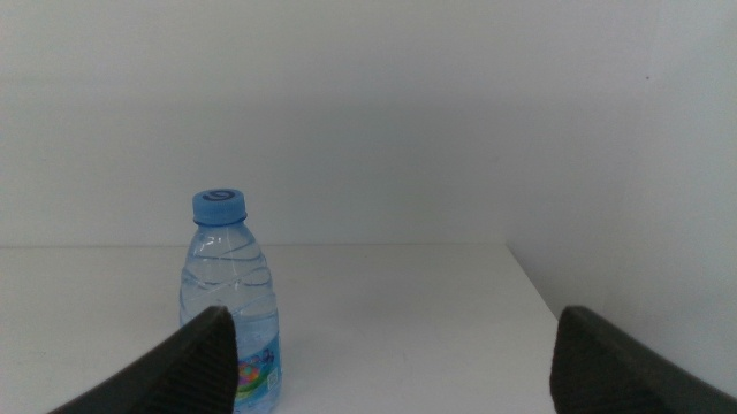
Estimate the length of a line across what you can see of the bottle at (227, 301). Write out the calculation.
Physical span ≈ 5.9 cm
Opposite edges: (180, 304), (274, 299)
Span in the image = √((274 − 180)² + (304 − 299)²) = 94 px
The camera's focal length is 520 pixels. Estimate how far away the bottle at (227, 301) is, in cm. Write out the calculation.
Depth = focal length × physical span ÷ span in the image = 520 × 5.9 ÷ 94 = 32.6 cm
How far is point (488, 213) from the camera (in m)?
0.643
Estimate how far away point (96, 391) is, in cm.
8.2
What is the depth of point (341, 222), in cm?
63.9
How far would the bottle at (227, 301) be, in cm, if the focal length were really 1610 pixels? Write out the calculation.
Depth = focal length × physical span ÷ span in the image = 1610 × 5.9 ÷ 94 = 101.1 cm
